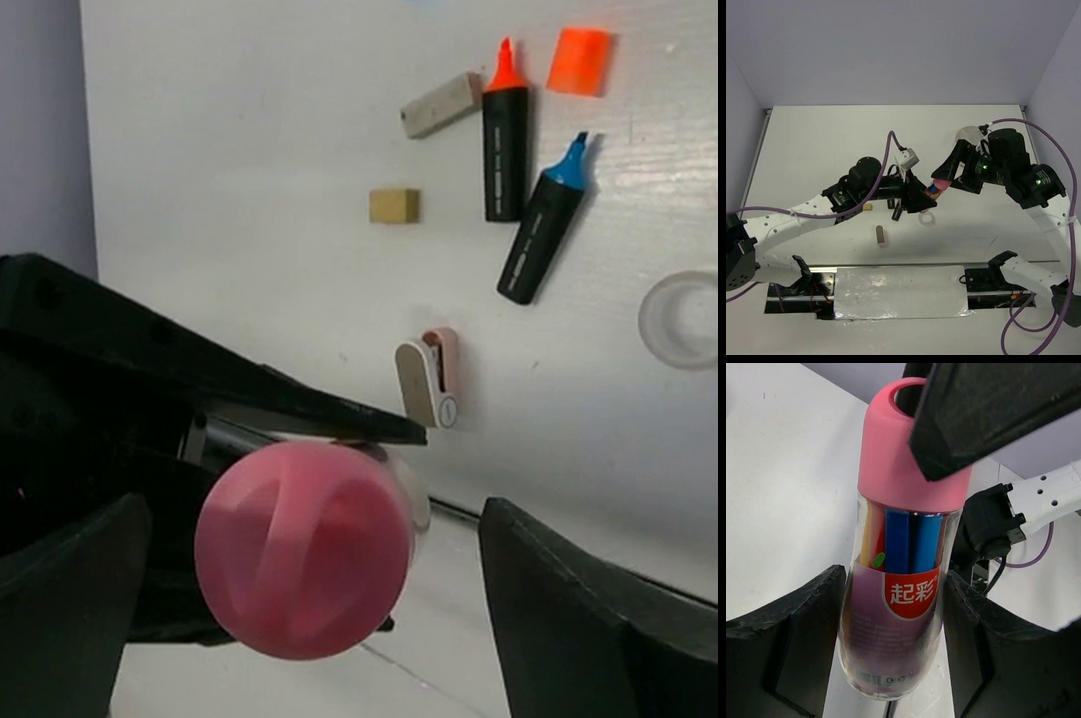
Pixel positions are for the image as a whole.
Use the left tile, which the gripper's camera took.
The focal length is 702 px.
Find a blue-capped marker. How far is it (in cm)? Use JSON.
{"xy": [541, 220], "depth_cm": 38.8}
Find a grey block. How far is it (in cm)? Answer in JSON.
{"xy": [442, 105], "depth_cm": 42.5}
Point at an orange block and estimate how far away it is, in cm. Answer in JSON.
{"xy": [581, 58], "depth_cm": 36.1}
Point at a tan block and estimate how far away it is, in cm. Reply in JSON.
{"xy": [393, 207], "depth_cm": 46.5}
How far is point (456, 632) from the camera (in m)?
0.51
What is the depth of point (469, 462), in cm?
47.8
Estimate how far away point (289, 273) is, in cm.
56.6
